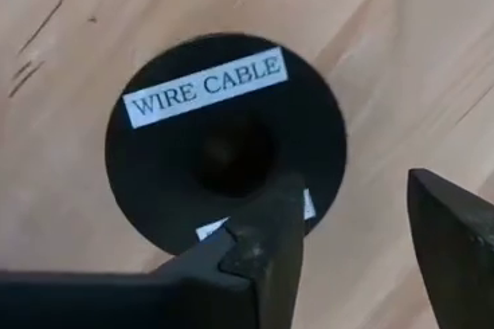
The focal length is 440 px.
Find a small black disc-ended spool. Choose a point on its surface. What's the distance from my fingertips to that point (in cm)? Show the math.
Where the fingertips would meet: at (351, 189), depth ≈ 11.0 cm
Small black disc-ended spool: at (226, 118), depth ≈ 12.2 cm
Ahead = object depth - fingertip depth = 12.2 - 11.0 = 1.2 cm
Right of the fingertips ≈ -3.4 cm
Down from the fingertips ≈ -1.8 cm
Total distance = sqrt(ahead^2 + right^2 + down^2) = sqrt(1.2^2 + (-3.4)^2 + (-1.8)^2) = 4.0 cm
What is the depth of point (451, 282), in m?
0.08
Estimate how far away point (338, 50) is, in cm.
15.8
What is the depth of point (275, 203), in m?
0.08
